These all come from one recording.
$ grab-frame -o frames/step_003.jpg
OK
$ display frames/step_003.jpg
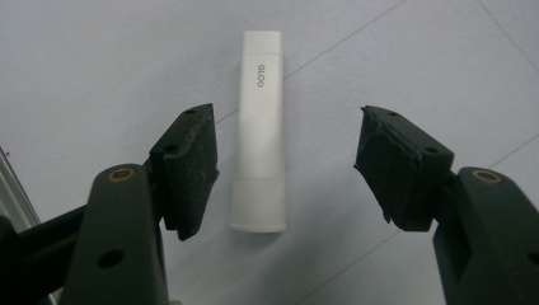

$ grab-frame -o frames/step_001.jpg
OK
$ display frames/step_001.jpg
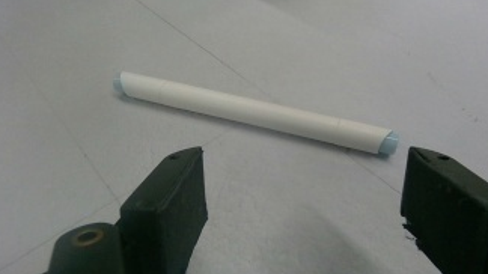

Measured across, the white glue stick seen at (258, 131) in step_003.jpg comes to 20 mm.
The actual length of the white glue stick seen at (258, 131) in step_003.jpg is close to 89 mm.
